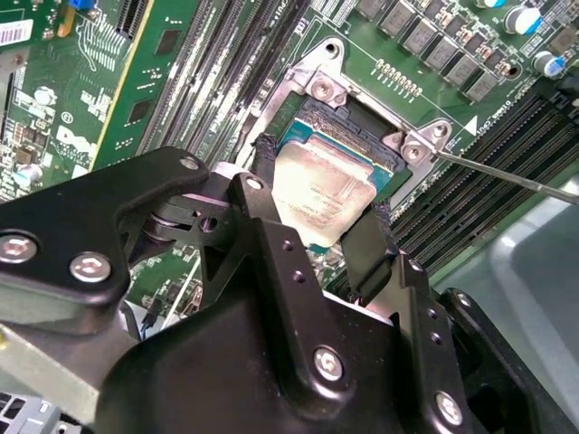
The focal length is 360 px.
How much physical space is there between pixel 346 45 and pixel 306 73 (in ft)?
0.060

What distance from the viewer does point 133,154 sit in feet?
0.525

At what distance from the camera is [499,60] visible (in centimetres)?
13.3

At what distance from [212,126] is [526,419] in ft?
0.464

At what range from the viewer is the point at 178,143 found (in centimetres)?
15.9

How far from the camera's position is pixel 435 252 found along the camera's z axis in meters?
0.184

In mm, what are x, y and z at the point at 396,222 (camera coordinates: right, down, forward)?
(53, 4, 176)

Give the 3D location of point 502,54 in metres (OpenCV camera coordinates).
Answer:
(0.080, -0.060, 0.132)

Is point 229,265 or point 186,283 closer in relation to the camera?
point 229,265

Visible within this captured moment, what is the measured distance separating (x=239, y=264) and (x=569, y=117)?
13.1cm

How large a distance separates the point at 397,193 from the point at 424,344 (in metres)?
0.097

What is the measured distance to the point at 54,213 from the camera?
6.7cm

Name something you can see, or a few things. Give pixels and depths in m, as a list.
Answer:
- cpu (317,185): 0.143 m
- thin lever (507,175): 0.114 m

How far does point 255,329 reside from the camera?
69mm

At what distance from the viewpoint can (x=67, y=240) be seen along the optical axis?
6.3 centimetres

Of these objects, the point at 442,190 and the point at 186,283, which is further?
the point at 186,283

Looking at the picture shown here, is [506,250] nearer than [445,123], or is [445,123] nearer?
[445,123]

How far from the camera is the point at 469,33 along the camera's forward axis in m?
0.128
